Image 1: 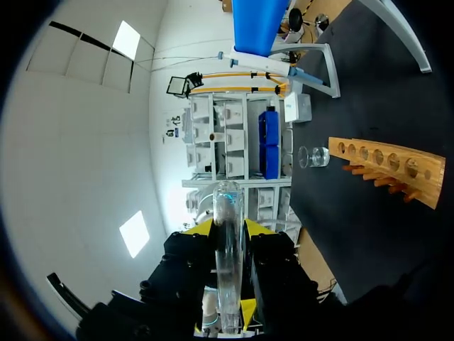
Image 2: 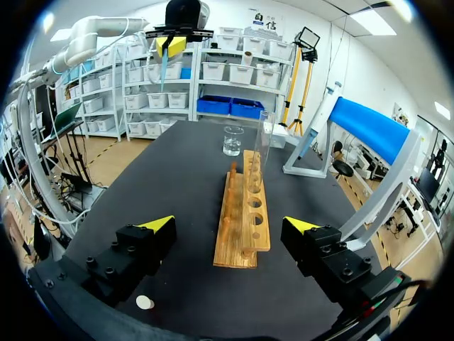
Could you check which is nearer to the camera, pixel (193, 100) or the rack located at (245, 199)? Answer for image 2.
Closer: the rack located at (245, 199)

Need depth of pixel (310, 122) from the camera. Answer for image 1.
Maybe 0.48 m.

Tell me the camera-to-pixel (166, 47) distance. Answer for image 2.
I'd estimate 0.15 m.

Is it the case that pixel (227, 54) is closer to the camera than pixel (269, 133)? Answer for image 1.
Yep.

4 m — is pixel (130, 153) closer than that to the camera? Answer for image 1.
Yep.

